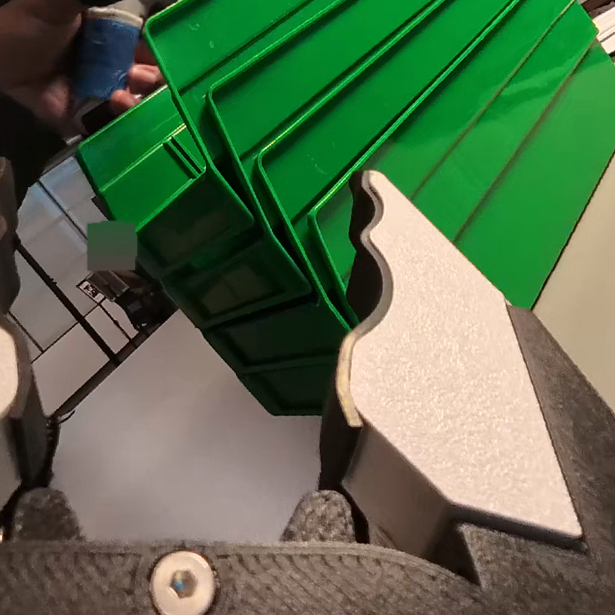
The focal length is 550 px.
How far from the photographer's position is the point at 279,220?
0.189 metres

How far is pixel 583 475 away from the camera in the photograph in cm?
7.9

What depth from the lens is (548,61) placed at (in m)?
0.311

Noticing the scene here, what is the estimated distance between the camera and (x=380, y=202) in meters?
0.119

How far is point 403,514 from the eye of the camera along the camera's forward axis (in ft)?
0.247

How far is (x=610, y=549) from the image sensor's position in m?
0.072

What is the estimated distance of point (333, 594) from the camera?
0.189ft

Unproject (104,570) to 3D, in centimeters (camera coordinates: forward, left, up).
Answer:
(5.3, 2.0, -2.4)

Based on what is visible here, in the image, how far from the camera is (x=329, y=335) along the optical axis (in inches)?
8.26

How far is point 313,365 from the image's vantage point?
230 mm
